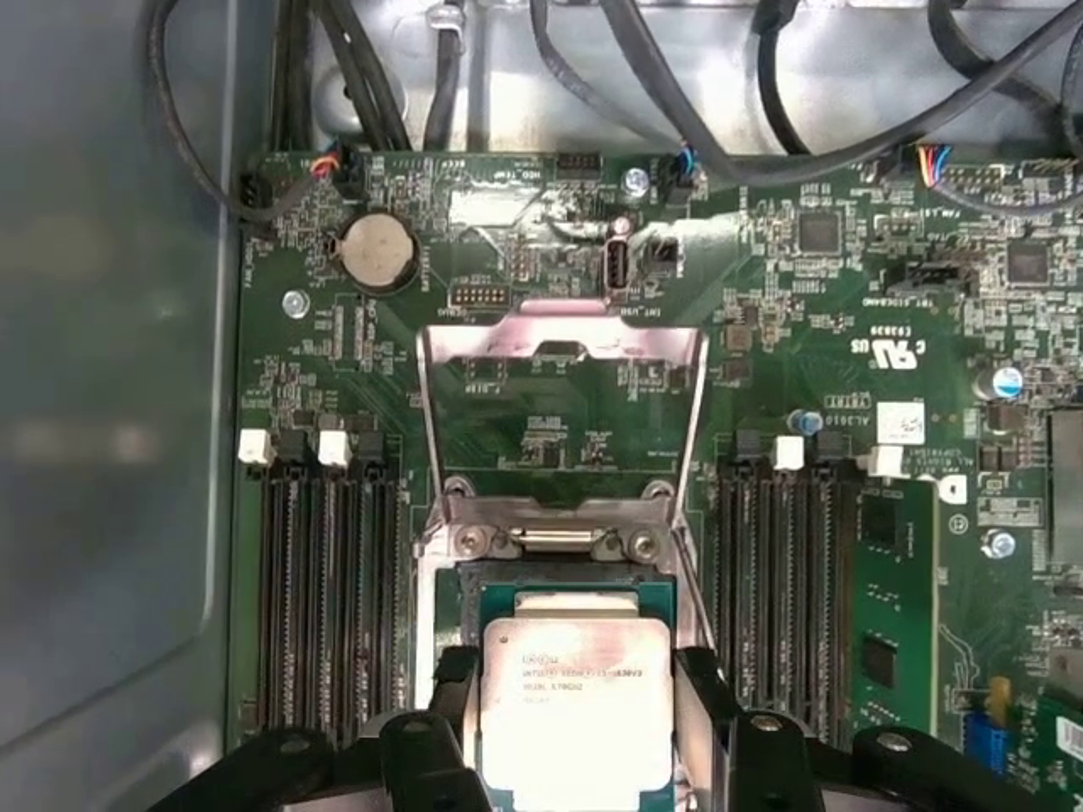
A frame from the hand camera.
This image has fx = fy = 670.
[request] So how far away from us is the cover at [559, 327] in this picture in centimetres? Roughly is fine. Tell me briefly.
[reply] Estimated at 14 centimeters.
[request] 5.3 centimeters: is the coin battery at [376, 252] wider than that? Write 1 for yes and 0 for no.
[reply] 0
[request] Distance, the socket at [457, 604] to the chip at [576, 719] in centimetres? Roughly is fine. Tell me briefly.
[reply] roughly 5 centimeters
